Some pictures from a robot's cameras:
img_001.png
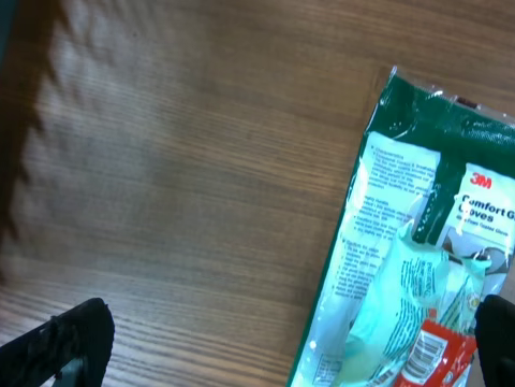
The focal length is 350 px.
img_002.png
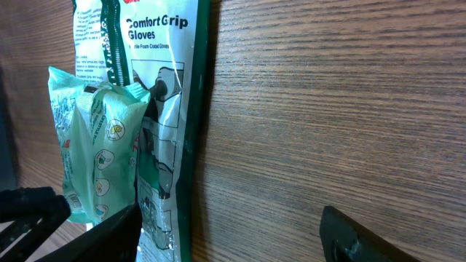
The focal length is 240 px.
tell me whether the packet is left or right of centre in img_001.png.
right
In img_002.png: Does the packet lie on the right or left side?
left
